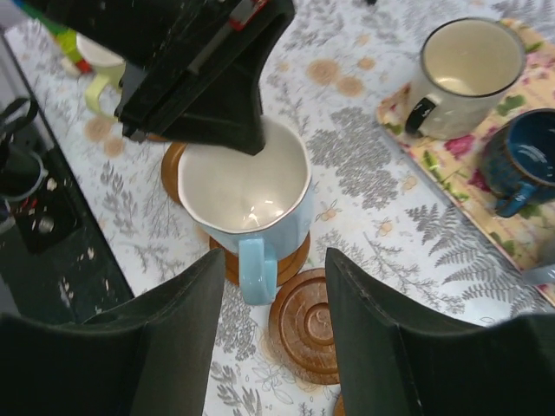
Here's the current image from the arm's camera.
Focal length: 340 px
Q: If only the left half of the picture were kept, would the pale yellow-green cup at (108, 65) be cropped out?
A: no
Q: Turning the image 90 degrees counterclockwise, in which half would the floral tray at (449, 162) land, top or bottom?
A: top
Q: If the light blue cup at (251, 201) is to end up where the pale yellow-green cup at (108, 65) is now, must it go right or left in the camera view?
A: left
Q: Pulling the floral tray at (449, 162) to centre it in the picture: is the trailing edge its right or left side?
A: right
